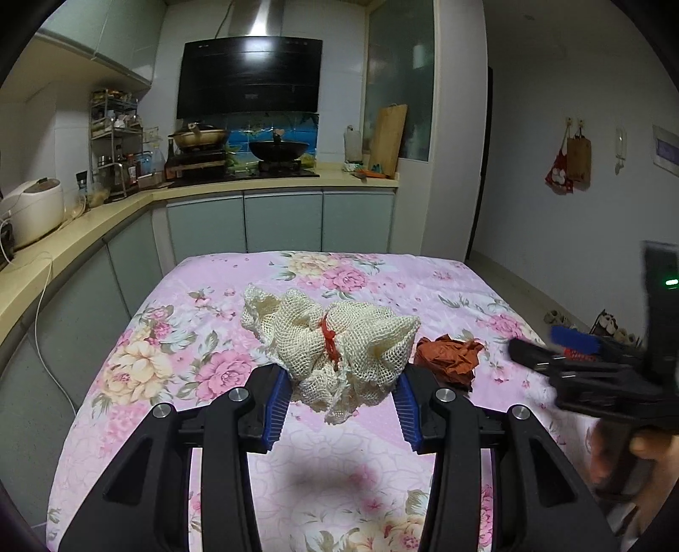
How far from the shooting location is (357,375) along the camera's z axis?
0.089 meters

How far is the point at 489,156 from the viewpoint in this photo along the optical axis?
2.011 m

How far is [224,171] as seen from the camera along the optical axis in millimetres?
1192

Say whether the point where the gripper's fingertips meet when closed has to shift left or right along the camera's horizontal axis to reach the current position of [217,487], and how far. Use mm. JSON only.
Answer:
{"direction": "left", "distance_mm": 26}

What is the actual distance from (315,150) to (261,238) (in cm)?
79.8

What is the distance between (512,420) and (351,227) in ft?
4.173

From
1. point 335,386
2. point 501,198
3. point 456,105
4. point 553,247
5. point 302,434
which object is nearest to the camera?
point 335,386

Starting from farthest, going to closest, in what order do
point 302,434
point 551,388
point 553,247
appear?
point 553,247
point 551,388
point 302,434

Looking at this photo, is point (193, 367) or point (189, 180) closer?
point (193, 367)

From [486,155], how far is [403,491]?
8.742 ft

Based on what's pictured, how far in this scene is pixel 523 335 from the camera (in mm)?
337

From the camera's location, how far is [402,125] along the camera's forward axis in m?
1.098

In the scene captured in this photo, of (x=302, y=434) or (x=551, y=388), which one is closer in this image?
(x=302, y=434)

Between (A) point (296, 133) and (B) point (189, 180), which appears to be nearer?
(B) point (189, 180)

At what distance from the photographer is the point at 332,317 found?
0.330 ft

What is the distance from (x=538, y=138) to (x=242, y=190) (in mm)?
2254

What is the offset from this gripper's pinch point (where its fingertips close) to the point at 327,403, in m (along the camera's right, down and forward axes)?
(-0.004, 0.012, -0.037)

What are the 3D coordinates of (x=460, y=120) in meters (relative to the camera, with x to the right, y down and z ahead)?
(0.532, -0.708, 0.898)

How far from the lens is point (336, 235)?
1286 mm

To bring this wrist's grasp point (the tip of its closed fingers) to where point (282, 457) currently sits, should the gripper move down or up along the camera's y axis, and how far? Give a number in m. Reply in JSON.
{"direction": "down", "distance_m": 0.118}

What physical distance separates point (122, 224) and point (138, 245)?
6.31 inches

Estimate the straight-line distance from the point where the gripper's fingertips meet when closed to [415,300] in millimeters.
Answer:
325

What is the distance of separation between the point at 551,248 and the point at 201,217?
241.2 centimetres

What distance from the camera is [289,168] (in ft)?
4.351

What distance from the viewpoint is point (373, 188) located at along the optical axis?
1.223m

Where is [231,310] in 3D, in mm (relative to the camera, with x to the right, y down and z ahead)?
(-160, 42, 364)

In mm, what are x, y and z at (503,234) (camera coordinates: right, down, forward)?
(1548, -445, 2092)
